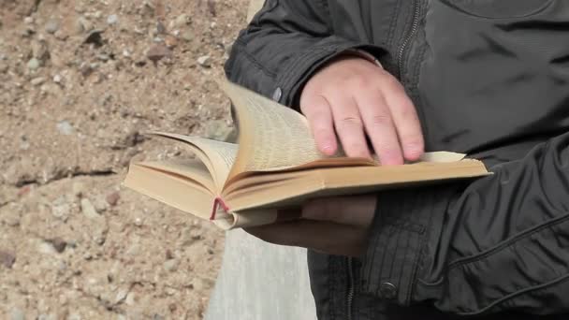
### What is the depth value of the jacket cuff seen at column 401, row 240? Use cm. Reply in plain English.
Approximately 87.5 centimetres.

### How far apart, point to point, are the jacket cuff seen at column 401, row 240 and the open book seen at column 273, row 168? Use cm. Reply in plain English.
Approximately 11.8 centimetres.

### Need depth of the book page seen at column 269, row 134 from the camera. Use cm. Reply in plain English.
Maybe 87.7 centimetres.

